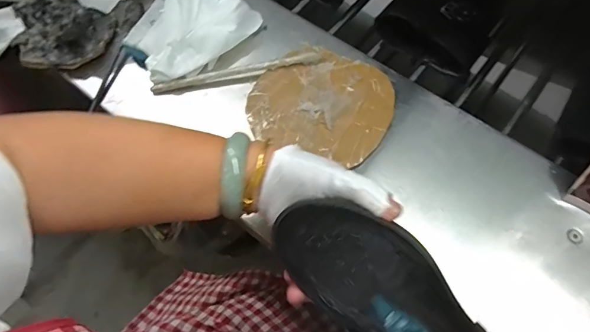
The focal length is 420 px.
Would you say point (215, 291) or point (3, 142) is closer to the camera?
point (3, 142)

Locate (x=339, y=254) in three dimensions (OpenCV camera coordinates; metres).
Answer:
(0.031, 0.060, 0.285)

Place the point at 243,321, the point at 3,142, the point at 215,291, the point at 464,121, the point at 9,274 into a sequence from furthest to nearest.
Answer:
the point at 215,291
the point at 243,321
the point at 464,121
the point at 3,142
the point at 9,274

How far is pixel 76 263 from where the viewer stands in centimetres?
122.1

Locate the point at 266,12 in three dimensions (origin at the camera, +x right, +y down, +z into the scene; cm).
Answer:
(-3.7, -20.2, 55.2)

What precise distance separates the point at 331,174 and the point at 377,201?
3.9 cm

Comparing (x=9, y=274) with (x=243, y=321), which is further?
(x=243, y=321)

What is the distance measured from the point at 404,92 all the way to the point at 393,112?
34 mm

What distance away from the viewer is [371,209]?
26.9cm

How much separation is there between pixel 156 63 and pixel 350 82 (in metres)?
0.223

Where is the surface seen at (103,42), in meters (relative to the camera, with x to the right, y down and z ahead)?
(-0.235, -0.152, 0.535)

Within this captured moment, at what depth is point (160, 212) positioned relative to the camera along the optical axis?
0.323m

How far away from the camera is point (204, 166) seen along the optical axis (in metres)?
0.324

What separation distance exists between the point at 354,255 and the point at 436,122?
229mm

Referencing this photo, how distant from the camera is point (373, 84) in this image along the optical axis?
46.9cm

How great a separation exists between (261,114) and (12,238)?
26.2cm

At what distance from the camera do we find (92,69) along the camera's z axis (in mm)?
538

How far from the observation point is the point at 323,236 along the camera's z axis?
0.283 metres

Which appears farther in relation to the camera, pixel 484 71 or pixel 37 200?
pixel 484 71

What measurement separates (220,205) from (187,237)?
522 mm

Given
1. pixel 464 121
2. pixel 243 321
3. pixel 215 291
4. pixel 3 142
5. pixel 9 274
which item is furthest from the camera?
pixel 215 291

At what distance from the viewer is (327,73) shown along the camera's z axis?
18.88 inches

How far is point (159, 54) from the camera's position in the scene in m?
0.502
